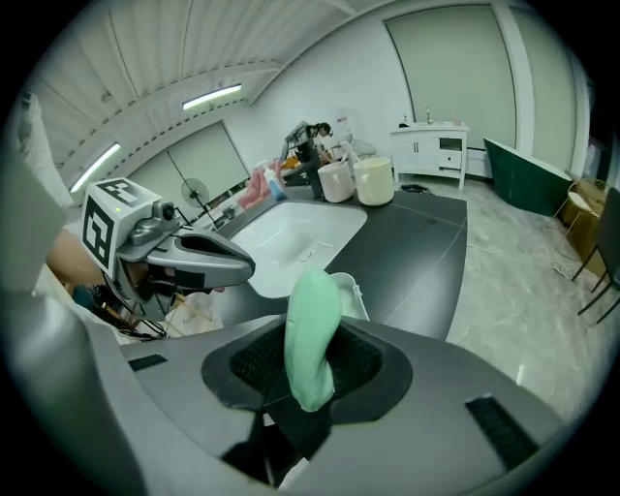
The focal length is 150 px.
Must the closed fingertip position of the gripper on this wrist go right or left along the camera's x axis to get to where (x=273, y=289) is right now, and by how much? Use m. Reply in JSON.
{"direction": "left", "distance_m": 0.062}

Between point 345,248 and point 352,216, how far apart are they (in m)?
0.11

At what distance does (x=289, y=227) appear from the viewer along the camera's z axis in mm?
507

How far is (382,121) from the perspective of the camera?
1.82m

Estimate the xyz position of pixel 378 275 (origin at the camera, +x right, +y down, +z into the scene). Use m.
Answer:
(0.094, 0.044, 0.191)

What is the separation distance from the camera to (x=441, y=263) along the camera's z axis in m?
0.16

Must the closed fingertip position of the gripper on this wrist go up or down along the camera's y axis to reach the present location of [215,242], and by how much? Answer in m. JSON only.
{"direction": "up", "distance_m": 0.055}

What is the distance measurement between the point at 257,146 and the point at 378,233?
16.847 ft

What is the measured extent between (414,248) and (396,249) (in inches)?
1.07

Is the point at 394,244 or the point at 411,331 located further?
the point at 394,244

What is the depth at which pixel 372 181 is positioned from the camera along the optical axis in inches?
10.56

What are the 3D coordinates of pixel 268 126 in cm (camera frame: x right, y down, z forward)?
(-121.3, -344.4, 350.8)

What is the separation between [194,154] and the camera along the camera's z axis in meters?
3.05

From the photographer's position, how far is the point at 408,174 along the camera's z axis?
1.95 m

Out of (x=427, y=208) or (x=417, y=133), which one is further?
(x=417, y=133)

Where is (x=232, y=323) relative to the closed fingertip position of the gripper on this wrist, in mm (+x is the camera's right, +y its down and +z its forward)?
(-122, 78, 103)

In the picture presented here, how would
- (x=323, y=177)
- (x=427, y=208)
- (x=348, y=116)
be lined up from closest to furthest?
(x=427, y=208) < (x=323, y=177) < (x=348, y=116)

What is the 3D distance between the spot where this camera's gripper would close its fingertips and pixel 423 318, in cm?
13.6

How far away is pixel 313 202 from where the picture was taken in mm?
457

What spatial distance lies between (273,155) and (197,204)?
278.0 centimetres

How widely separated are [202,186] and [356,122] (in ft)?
12.80

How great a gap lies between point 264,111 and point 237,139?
1.15 m

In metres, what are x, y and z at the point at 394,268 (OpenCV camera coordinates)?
(0.118, 0.034, 0.187)

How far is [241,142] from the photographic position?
3676mm

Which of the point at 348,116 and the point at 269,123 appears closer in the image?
the point at 348,116

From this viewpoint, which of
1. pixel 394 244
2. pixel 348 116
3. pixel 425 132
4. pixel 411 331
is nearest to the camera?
pixel 411 331

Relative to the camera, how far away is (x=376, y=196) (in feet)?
0.94
